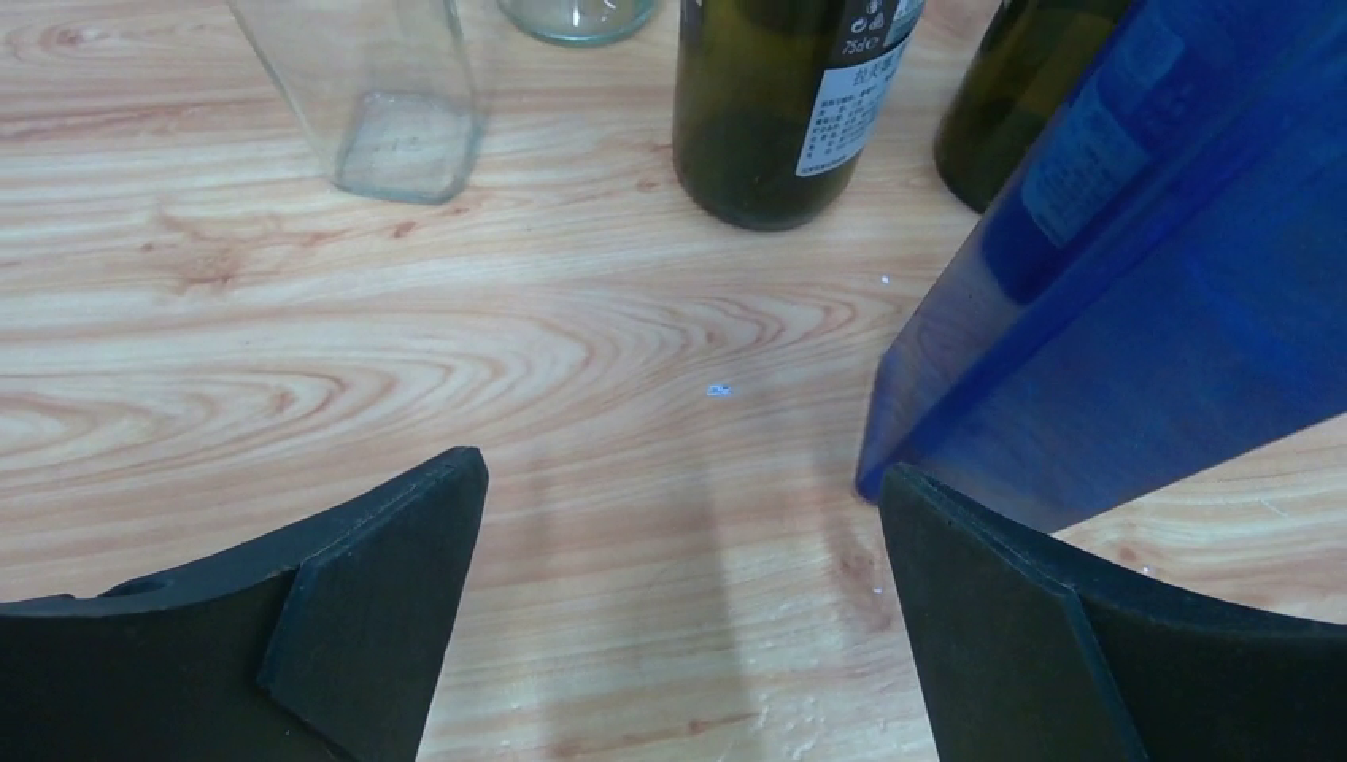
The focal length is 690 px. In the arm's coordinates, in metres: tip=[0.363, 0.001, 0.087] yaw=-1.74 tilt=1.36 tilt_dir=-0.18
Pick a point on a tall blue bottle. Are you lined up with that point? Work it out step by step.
Tall blue bottle: pixel (1120, 348)
Spot straight below the gripper: (673, 558)
Offset right in the image ≈ 0.079 m
Offset up in the image ≈ 0.012 m
Image right, in the arm's axes = (cos(yaw), sin(yaw)) = (cos(-1.74), sin(-1.74)) = (-0.168, -0.986)
Image up, in the arm's axes = (-sin(yaw), cos(yaw)) = (0.986, -0.168)
Move = offset right * image right + offset up * image up = 0.079 * (-0.168, -0.986) + 0.012 * (0.986, -0.168) = (-0.001, -0.080) m
Target = tip + move = (0.363, 0.001) + (-0.001, -0.080) = (0.362, -0.079) m
Length of the move = sqrt((-0.001)^2 + (-0.080)^2) = 0.080 m
Lined up (within 0.02 m)? 0.080 >= 0.02, so no
